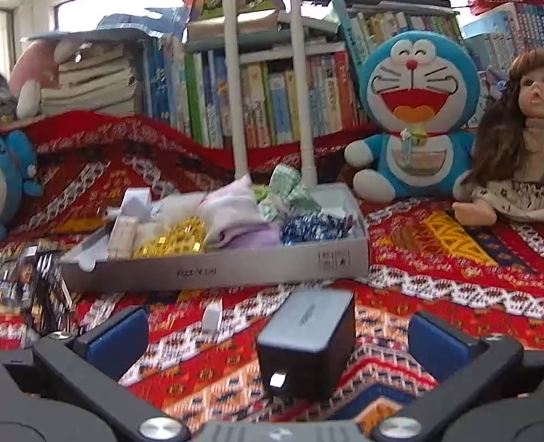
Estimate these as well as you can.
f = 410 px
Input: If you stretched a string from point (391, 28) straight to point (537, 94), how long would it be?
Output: They're about 33.8 cm apart.
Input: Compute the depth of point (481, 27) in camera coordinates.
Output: Maybe 63.2 cm.
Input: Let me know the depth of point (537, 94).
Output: 39.3 cm or so.
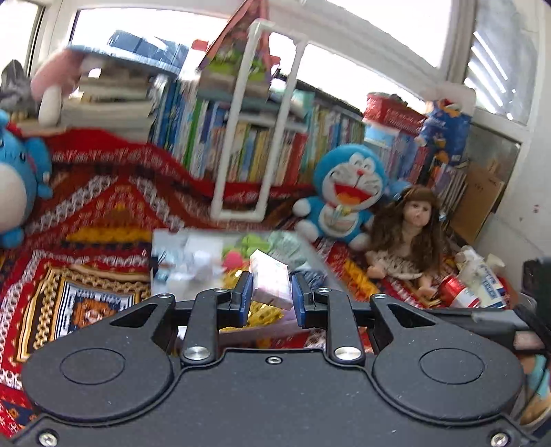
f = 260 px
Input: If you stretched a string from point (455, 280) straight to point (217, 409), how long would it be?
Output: They're about 62.9 cm apart.
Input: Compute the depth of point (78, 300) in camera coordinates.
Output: Maybe 26.8 cm.
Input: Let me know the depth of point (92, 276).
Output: 31.2 cm or so.
